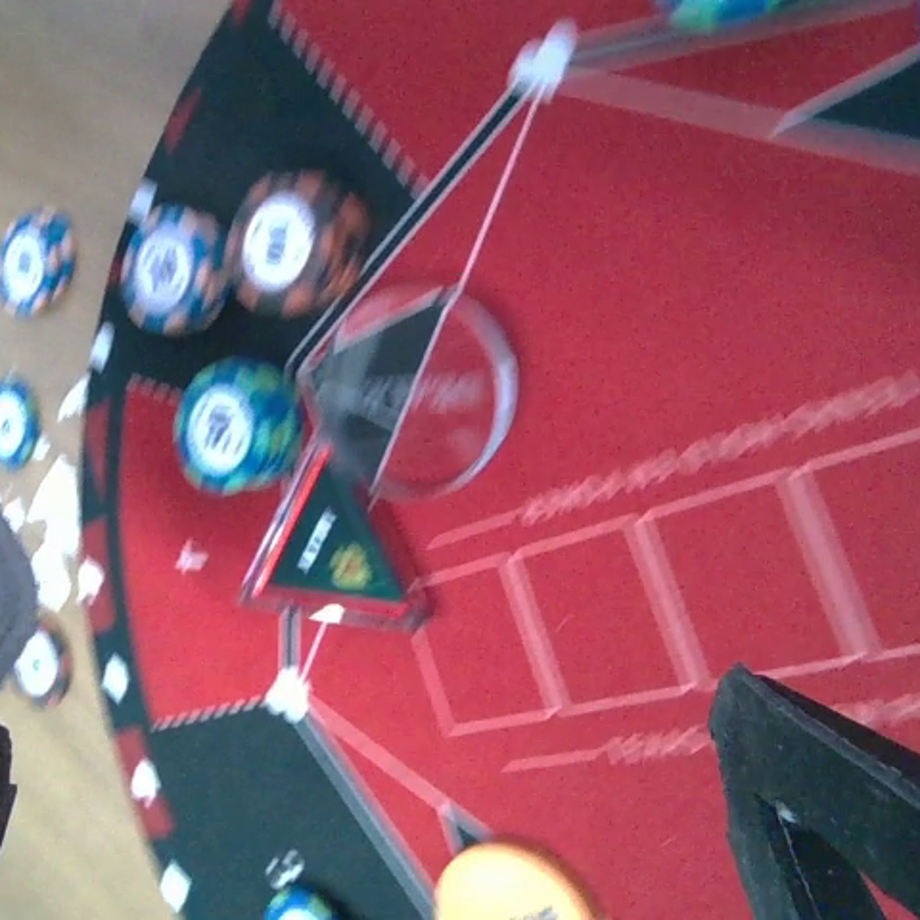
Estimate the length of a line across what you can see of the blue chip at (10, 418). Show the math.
True size ≈ 4.1 cm
Opposite edges: (10, 376), (10, 468)
Apparent size = 468 - 376 = 92 px
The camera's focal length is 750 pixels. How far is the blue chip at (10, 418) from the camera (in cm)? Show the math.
Distance = focal length × true size / apparent size = 750 × 4.1 / 92 = 33.4 cm
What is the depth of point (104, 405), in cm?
29.8
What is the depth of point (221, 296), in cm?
25.7
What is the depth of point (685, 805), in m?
0.192
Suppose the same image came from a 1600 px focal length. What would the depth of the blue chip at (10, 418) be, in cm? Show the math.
Distance = focal length × true size / apparent size = 1600 × 4.1 / 92 = 71.3 cm
